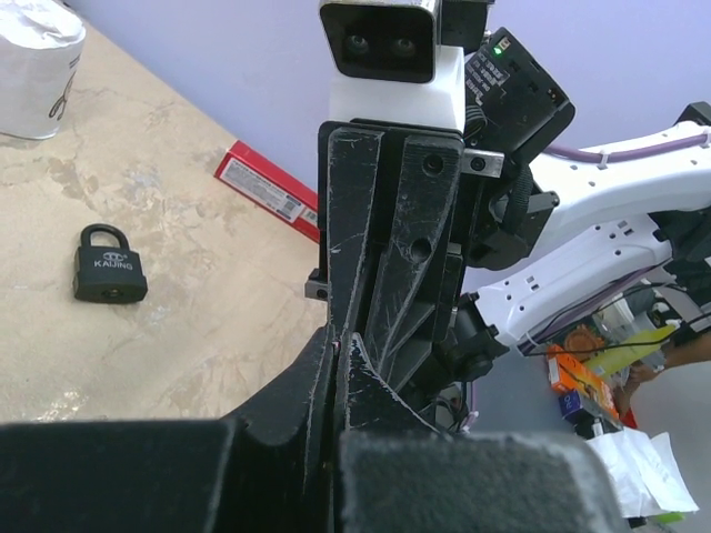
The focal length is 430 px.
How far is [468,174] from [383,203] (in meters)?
0.043

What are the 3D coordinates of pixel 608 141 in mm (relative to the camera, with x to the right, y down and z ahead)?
(377, -197, 658)

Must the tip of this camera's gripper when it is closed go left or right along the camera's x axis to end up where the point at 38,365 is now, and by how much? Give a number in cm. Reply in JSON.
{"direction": "left", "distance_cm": 24.1}

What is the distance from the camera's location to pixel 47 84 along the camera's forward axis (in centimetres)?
41.7

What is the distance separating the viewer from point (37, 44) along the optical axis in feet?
1.258

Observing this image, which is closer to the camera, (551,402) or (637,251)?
(637,251)

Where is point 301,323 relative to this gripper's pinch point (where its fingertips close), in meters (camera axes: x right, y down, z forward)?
(-0.067, 0.042, 0.388)

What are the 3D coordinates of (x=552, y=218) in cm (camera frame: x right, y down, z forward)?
(13.9, -3.8, 31.6)

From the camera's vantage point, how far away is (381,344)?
16.0 cm

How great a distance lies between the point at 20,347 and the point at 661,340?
1020mm

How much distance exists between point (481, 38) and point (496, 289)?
369 millimetres

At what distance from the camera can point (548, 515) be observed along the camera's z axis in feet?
0.097

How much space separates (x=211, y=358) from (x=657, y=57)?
27.21 inches

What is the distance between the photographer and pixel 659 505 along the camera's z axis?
0.671m

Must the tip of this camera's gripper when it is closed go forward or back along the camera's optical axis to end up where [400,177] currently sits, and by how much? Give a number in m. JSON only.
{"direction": "forward", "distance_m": 0.021}

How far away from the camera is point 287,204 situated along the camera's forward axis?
62.7 centimetres

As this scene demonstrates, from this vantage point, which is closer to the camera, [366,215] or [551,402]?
[366,215]

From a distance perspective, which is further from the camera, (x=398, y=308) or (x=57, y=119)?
(x=57, y=119)

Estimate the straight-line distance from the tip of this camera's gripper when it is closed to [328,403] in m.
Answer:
0.062

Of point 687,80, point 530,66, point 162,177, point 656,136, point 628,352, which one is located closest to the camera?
point 530,66

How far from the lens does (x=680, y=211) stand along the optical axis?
396mm

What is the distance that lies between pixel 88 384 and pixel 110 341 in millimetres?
43

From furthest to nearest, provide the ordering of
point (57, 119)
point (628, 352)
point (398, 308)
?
point (628, 352), point (57, 119), point (398, 308)

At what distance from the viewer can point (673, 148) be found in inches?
13.67

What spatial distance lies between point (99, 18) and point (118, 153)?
1.117 feet

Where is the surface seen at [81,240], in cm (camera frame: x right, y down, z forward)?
(-26.3, -2.8, 40.1)

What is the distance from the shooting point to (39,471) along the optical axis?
0.031 m
